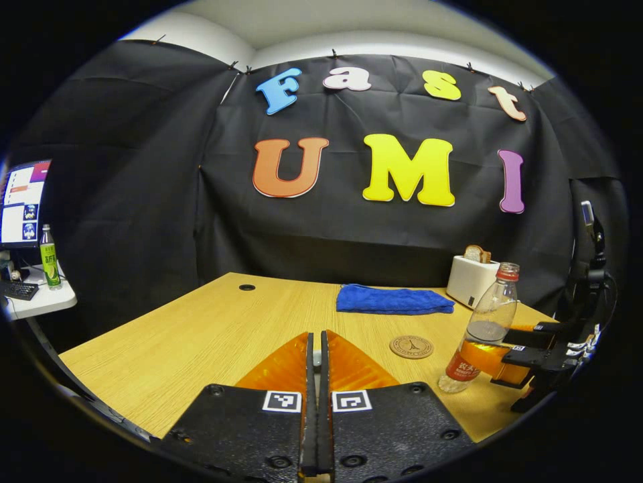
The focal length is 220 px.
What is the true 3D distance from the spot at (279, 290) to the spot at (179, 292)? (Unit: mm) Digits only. 480
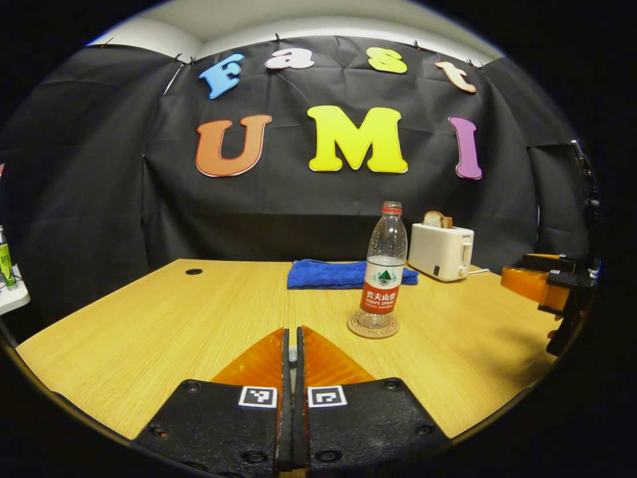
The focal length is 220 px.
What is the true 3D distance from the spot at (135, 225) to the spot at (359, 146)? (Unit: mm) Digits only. 919
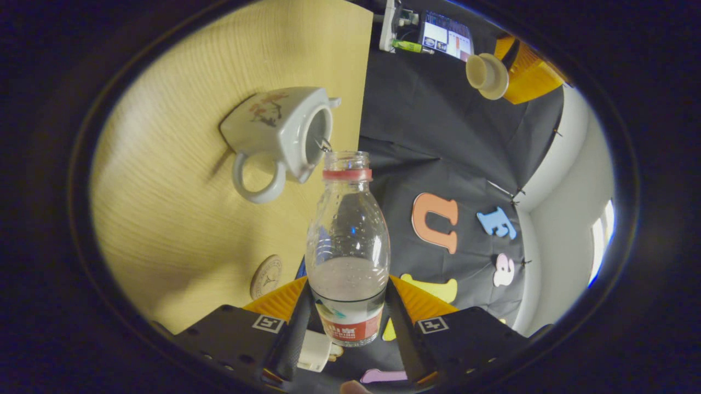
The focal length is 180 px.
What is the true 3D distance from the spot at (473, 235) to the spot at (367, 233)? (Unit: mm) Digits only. 1047
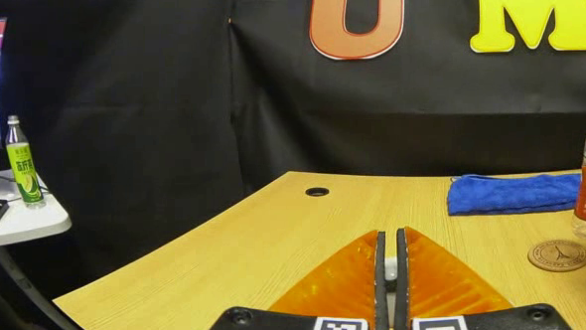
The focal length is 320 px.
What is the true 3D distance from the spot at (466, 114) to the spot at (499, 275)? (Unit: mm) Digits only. 466
